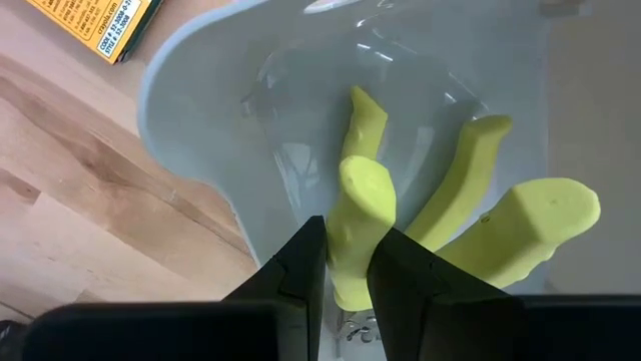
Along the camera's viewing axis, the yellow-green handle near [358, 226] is 8 centimeters out.
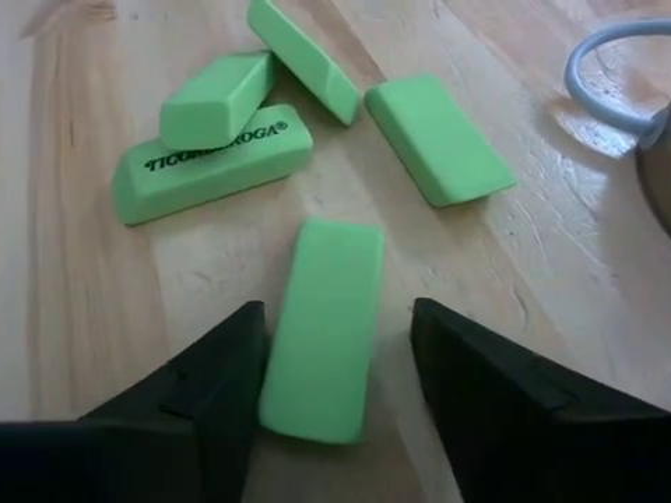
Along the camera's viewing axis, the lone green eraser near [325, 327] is 10 centimeters out.
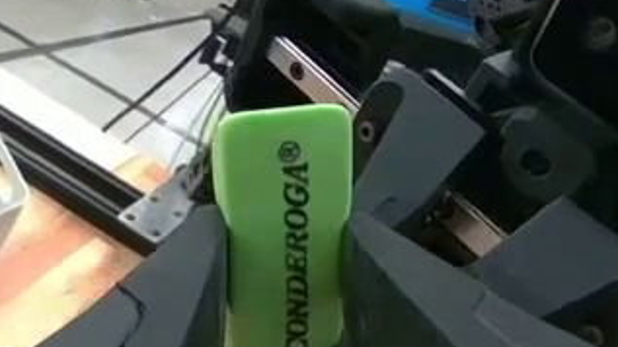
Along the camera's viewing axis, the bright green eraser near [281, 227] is 10 centimeters out.
